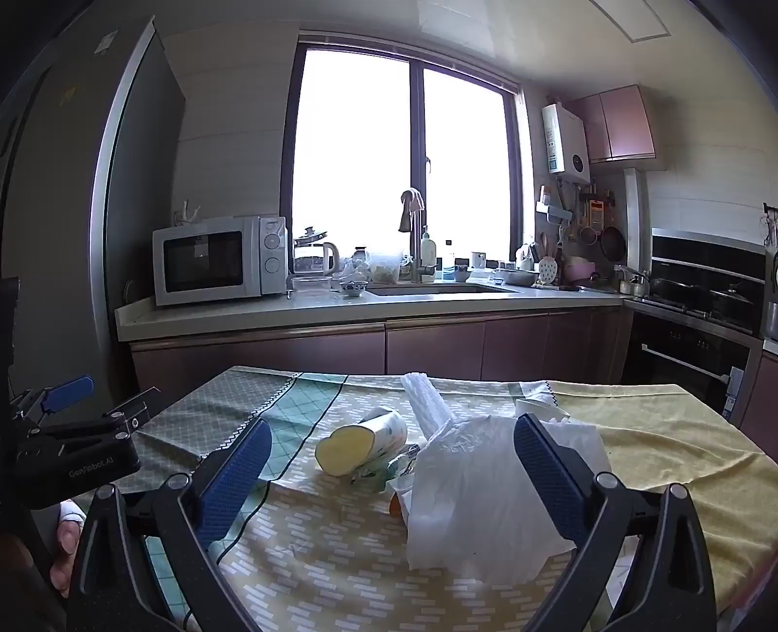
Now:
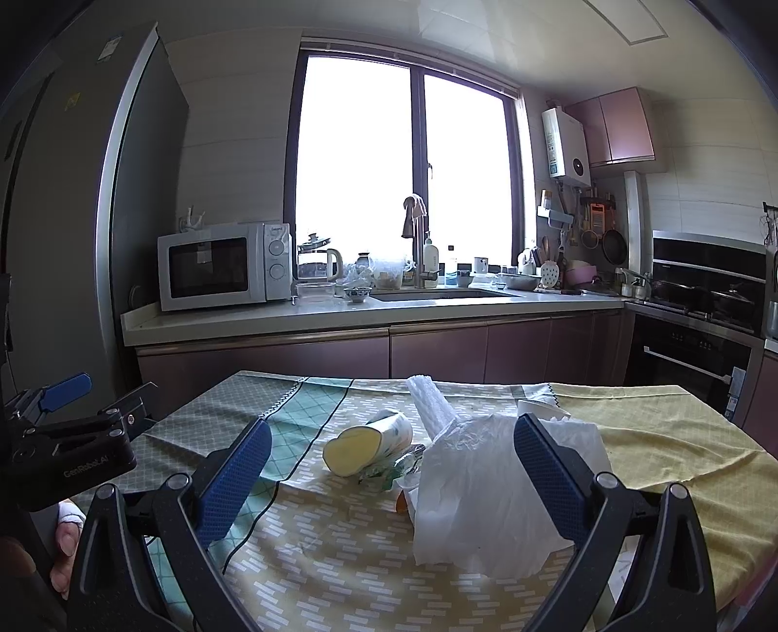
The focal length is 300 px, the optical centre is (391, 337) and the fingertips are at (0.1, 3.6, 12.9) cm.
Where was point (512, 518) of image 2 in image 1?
[508, 523]
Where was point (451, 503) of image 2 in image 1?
[446, 507]
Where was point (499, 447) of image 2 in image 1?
[495, 450]
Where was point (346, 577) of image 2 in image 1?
[338, 581]
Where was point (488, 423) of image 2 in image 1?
[485, 424]
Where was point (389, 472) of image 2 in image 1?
[382, 473]
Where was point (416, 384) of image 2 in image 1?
[411, 382]
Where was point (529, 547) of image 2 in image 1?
[525, 553]
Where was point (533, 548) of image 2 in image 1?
[529, 554]
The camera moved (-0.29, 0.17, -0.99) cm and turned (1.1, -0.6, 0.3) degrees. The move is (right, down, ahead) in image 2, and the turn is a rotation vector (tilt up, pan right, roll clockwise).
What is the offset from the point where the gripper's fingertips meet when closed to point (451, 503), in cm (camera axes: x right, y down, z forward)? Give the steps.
In image 1: (446, 507)
Lens distortion: large, but it has little effect on this depth
Without the rotation = (446, 507) rotated by (-1.1, 0.6, -0.3) degrees = (451, 515)
Parallax in y = 515 − 503 = 12 px
Pixels from centre = 515 − 337 = 178 px
Depth = (focal length × move down − pixels from centre × move ahead) ÷ parallax = (300 × 0.17 − 178 × (-0.99)) ÷ 12 = (51 − (-176.22)) ÷ 12 = 227.22 ÷ 12 = 18.9 cm
Right of the camera ≈ 4.4 cm
Down from the camera ≈ 12.0 cm
From the fingertips = (right, down, depth) − fingertips = (4.4, 12.0, 18.9) − (0.1, 3.6, 12.9) = (4.3, 8.4, 6.0) cm
Would the fingertips close on that exact spot? no
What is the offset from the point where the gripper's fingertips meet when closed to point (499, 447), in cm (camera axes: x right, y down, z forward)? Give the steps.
In image 1: (495, 450)
Lens distortion: small
Without the rotation = (495, 450) rotated by (-1.1, 0.6, -0.3) degrees = (500, 456)
Parallax in y = 456 − 447 = 9 px, too small to triangulate
Depth by eye ≈ 20.0 cm
Right of the camera ≈ 8.0 cm
Down from the camera ≈ 8.2 cm
From the fingertips = (right, down, depth) − fingertips = (8.0, 8.2, 20.0) − (0.1, 3.6, 12.9) = (7.9, 4.6, 7.1) cm
Would the fingertips close on that exact spot? no
